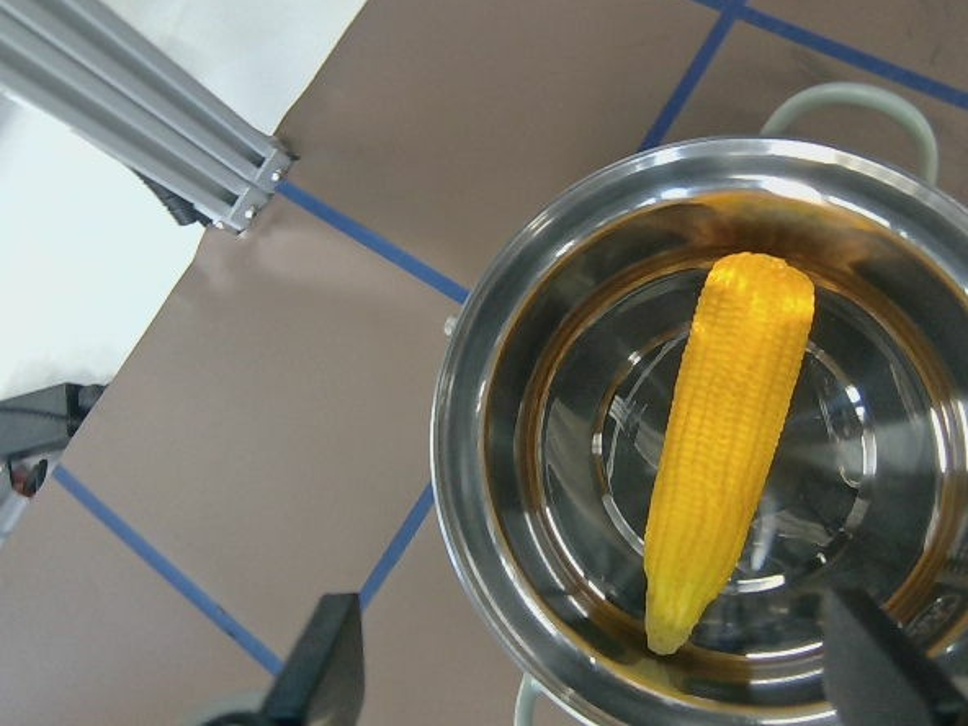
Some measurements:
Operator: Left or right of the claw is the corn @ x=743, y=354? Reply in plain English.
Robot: To reach the corn @ x=743, y=354, the hand has to go right.
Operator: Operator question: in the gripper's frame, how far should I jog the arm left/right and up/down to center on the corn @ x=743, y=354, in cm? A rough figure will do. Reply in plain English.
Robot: Aligning the claw with the corn @ x=743, y=354 in gripper coordinates takes 8 centimetres right and 3 centimetres up.
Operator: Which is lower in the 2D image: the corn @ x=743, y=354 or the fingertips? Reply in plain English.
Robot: The fingertips are lower in the 2D image.
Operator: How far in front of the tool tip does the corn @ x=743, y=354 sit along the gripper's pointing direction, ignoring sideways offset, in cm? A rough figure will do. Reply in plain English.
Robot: Ignoring sideways offset, the corn @ x=743, y=354 is ahead of the fingertips along the gripper's pointing direction by 17 centimetres.
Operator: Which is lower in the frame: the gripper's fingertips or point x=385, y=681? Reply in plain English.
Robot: Point x=385, y=681 is lower in the frame.
